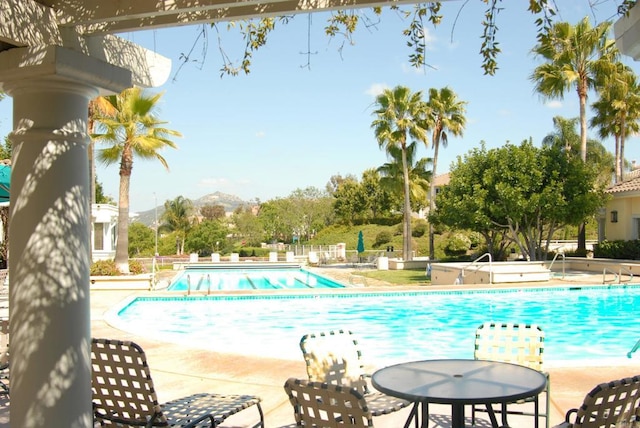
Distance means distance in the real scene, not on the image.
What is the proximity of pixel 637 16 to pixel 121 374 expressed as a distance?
11.1ft

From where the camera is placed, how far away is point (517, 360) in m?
4.79

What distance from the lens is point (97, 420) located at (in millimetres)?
3963

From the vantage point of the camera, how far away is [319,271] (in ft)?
93.6

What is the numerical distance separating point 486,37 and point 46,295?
2724mm

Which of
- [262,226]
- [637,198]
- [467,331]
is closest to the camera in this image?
[467,331]

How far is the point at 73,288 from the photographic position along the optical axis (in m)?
2.95

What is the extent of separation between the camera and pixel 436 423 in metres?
4.75

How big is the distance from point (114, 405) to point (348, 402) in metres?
1.83

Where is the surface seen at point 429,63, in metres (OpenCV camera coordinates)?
(0.67, -0.92, 3.78)

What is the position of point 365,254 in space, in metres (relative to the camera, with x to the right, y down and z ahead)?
(2.72, 2.42, 36.97)

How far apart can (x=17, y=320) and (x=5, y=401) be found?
273 centimetres

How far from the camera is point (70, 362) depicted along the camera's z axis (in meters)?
2.92

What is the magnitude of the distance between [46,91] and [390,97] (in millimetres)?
29623

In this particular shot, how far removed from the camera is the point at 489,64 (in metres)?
3.66

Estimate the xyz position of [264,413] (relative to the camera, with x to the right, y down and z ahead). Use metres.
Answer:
(-0.47, 1.68, 5.21)

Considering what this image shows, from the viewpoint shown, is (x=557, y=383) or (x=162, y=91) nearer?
(x=557, y=383)

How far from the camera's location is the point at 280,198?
5856 cm

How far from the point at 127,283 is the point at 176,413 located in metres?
14.9

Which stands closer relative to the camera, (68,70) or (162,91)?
(68,70)

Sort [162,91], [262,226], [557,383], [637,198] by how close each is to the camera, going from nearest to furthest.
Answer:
1. [557,383]
2. [162,91]
3. [637,198]
4. [262,226]

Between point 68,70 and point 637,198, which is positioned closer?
point 68,70

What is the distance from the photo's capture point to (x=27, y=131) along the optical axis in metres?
2.91
